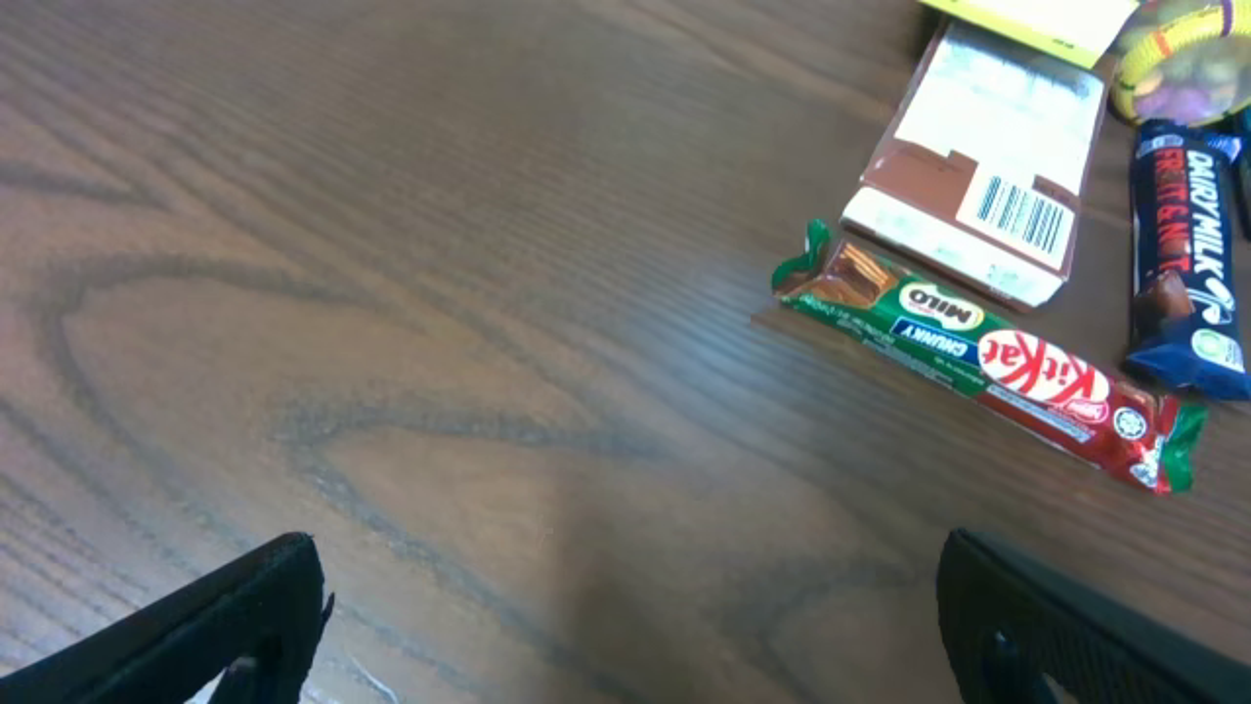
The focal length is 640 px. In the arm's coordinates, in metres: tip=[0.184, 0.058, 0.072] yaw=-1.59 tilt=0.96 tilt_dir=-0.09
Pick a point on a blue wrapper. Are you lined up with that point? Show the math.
Blue wrapper: pixel (1187, 351)
Where the gripper would land, going straight down: (589, 641)
Gap right in the picture ≈ 0.194 m
Gap up in the picture ≈ 0.088 m
Picture right, in the arm's axes = (cos(yaw), sin(yaw)) = (cos(-1.59), sin(-1.59)) = (-0.019, -1.000)
Picture up, in the arm's axes = (-sin(yaw), cos(yaw)) = (1.000, -0.019)
Move = gap right × picture right + gap up × picture up = 0.194 × (-0.019, -1.000) + 0.088 × (1.000, -0.019) = (0.084, -0.196) m
Target = tip + move = (0.184, 0.058) + (0.084, -0.196) = (0.268, -0.138) m
Length of the move = √(0.084² + (-0.196)²) = 0.213 m
Lined up (within 0.02 m)? 0.213 ≥ 0.02, so no
